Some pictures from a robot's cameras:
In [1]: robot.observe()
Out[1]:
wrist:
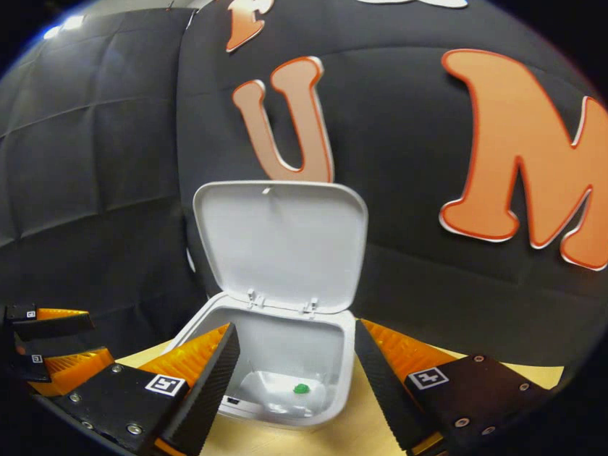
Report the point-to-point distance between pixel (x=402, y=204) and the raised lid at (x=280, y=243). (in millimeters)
208 mm
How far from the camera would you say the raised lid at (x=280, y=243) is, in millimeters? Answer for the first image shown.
Estimated at 303 mm.
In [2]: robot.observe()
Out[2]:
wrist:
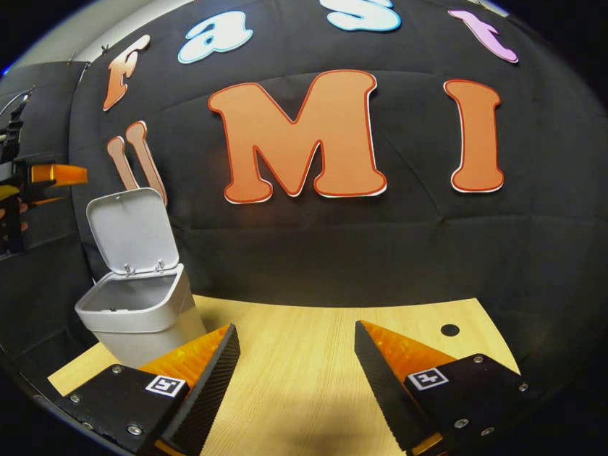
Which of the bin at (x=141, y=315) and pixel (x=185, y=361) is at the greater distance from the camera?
I think the bin at (x=141, y=315).
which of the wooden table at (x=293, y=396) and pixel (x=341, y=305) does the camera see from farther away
Pixel (x=341, y=305) sits farther back.
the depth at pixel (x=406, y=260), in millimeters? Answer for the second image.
Somewhere near 564 mm.
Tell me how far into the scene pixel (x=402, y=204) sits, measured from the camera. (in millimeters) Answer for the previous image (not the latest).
351 mm or so.
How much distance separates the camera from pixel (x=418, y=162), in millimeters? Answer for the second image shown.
Pixel (x=418, y=162) sits about 457 mm away.
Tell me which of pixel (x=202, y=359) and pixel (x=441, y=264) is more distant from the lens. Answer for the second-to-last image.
The farther one is pixel (x=441, y=264).
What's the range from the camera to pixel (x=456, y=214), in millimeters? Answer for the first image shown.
306 mm.
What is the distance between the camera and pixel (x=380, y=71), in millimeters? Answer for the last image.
Estimated at 387 mm.
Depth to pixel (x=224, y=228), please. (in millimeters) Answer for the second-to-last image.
I'd estimate 332 mm.
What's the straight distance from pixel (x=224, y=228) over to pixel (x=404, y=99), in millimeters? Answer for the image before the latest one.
Around 353 mm.
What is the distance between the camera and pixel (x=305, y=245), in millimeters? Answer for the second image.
Roughly 598 mm from the viewpoint.
